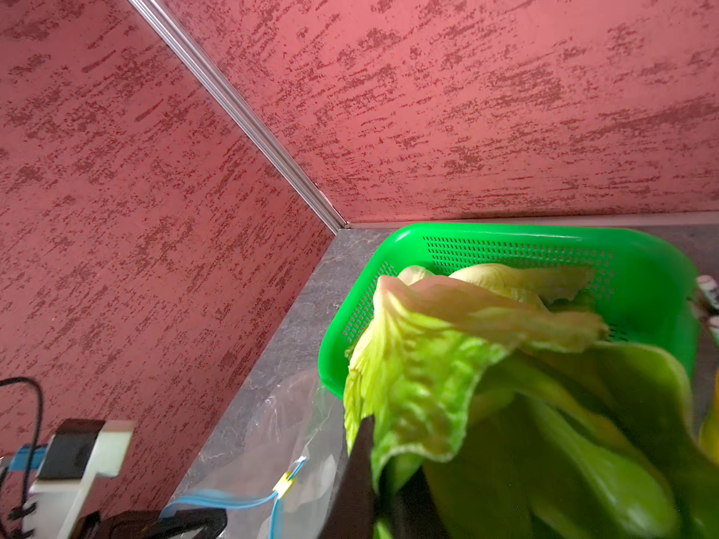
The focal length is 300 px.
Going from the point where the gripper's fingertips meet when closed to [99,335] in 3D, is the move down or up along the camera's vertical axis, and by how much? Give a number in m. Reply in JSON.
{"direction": "down", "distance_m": 0.058}

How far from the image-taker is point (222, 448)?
601 millimetres

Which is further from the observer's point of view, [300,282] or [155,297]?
[300,282]

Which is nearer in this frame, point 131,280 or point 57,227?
point 57,227

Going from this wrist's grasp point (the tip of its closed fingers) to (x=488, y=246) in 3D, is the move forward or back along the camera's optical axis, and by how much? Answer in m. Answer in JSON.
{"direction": "forward", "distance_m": 0.299}

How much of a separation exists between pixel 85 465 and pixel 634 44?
1.834 feet

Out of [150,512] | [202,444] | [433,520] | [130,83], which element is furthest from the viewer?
[202,444]

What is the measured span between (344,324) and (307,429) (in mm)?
183

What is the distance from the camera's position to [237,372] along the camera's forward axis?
28.53 inches

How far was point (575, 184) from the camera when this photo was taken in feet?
1.33

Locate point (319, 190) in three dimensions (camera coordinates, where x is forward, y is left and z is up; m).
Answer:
(0.796, 0.103, 0.194)

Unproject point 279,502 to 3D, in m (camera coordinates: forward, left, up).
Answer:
(0.444, 0.113, -0.310)

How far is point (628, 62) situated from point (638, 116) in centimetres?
5.9

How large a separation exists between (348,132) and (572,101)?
35.7cm

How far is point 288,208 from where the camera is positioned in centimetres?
77.5

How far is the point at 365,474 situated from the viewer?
7.1cm

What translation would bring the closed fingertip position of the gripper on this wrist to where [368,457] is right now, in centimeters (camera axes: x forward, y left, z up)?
(-1.9, 0.4, 0.5)

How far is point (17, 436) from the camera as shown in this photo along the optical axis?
1.643ft

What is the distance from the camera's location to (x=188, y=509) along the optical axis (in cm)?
26.9

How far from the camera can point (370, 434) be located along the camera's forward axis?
0.279 feet

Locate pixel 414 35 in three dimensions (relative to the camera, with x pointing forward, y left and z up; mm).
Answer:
(364, -68, 269)

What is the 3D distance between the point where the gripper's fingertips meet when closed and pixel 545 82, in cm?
39.7

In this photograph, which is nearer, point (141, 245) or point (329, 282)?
point (141, 245)

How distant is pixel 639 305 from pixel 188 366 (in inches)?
29.51

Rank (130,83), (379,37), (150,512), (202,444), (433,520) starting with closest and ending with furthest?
(433,520) < (150,512) < (379,37) < (130,83) < (202,444)

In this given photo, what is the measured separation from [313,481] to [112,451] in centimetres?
28.5

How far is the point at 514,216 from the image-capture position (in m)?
0.52
